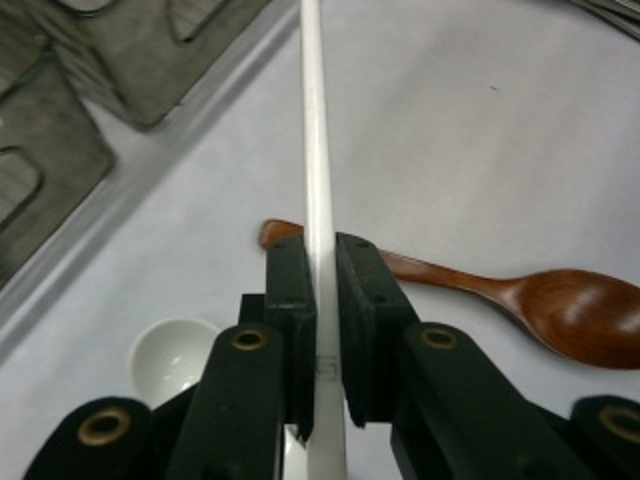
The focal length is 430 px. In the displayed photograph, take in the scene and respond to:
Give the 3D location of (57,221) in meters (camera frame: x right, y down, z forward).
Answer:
(-0.121, -0.009, 0.188)

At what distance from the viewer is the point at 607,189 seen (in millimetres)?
231

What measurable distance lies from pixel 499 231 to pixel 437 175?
0.040 m

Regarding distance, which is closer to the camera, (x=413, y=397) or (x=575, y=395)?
(x=413, y=397)

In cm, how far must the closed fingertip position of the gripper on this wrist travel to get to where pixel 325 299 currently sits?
1.8

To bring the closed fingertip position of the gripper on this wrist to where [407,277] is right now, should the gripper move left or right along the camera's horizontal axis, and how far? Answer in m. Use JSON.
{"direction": "right", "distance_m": 0.039}

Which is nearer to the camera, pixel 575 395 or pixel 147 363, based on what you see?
pixel 147 363

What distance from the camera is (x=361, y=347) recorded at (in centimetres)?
7.8

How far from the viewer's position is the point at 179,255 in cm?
19.7

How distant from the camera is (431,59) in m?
0.248

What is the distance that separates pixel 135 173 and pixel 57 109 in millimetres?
58

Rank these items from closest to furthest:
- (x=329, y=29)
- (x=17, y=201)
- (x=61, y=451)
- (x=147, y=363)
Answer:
1. (x=61, y=451)
2. (x=147, y=363)
3. (x=17, y=201)
4. (x=329, y=29)

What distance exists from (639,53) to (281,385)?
0.994 ft

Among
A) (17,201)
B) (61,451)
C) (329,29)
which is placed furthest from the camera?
(329,29)

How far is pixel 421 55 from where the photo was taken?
0.816 ft

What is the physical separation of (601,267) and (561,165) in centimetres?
5.5

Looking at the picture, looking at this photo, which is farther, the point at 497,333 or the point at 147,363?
the point at 497,333

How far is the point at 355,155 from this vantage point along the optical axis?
0.224 metres

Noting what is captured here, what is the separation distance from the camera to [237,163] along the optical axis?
0.216 metres

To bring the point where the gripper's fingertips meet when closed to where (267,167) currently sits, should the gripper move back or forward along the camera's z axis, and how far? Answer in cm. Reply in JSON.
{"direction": "forward", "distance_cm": 10.4}

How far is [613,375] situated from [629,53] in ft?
0.602

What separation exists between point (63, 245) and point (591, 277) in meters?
0.239

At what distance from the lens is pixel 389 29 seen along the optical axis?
0.829ft

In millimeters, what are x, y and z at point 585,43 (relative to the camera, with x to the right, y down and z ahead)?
(151, -113, 262)

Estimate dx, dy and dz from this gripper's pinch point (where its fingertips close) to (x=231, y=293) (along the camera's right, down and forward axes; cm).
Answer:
(-4.1, 1.8, 8.1)

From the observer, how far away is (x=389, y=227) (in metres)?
0.213

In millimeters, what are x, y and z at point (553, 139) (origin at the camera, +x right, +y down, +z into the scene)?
(122, -53, 238)
